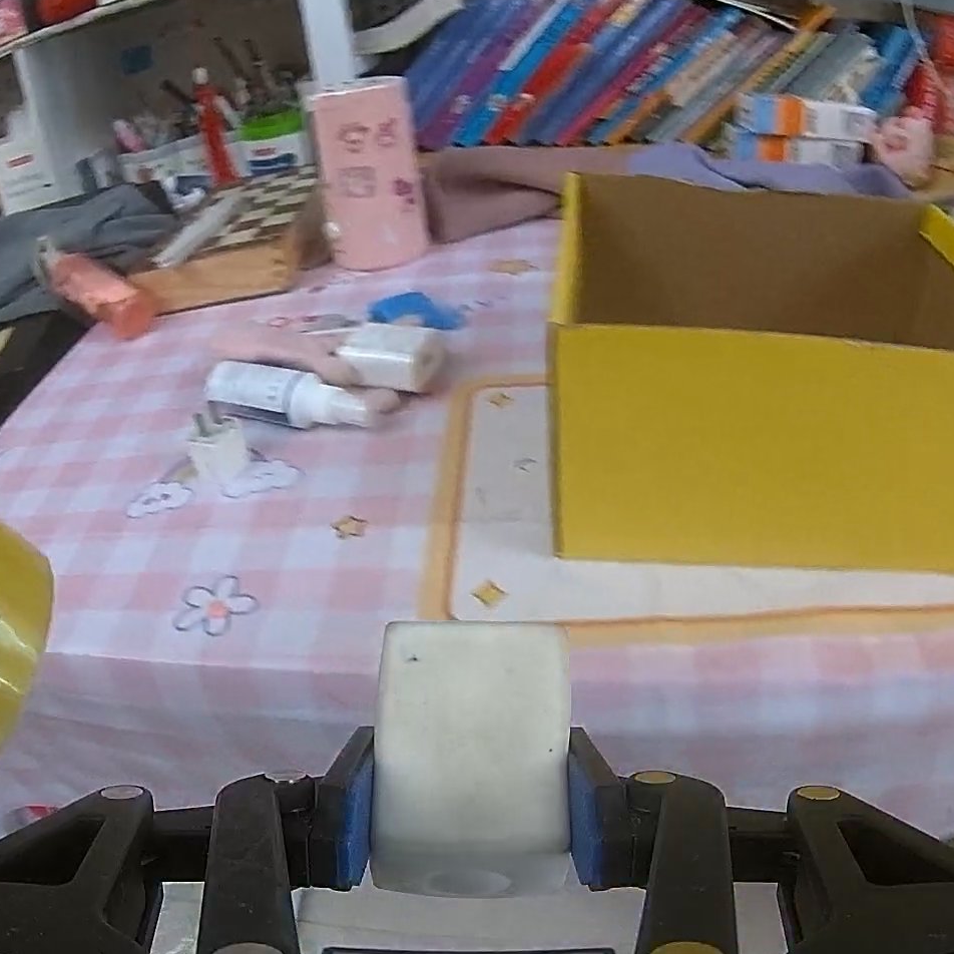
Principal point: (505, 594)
<question>Hey, could you tell me where the white charger sits relative to the gripper camera? Give me x, y, z in cm, with the axes defined as x right, y down, z forward.</question>
<answer>(-4.4, -12.2, 42.2)</answer>
<question>How many cm is the pink cylinder from the camera along each axis? The axes are x right, y down, z forward; give signed x, y, z.</question>
<answer>(-7.8, -32.1, 54.3)</answer>
<question>Measured from the camera, what are the coordinates of the white plug along x right, y down, z forward? Please use cm.</question>
<answer>(-13.5, -6.6, 39.0)</answer>
